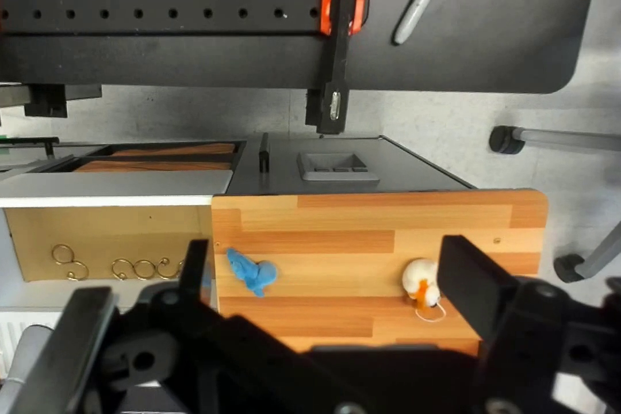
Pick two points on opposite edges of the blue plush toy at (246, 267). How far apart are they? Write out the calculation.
Real size ≈ 6.5 cm
Edge pixels: (226, 252), (269, 283)
Apparent size = sqrt((269 - 226)^2 + (283 - 252)^2) = 53 px
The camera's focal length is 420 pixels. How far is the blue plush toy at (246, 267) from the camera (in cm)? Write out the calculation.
Depth = focal length * real size / apparent size = 420 * 6.5 / 53 = 51.5 cm
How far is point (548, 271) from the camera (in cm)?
115.2
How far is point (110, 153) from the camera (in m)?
0.980
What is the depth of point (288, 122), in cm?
106.4
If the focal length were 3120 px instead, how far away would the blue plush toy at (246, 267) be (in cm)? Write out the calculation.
Depth = focal length * real size / apparent size = 3120 * 6.5 / 53 = 382.6 cm
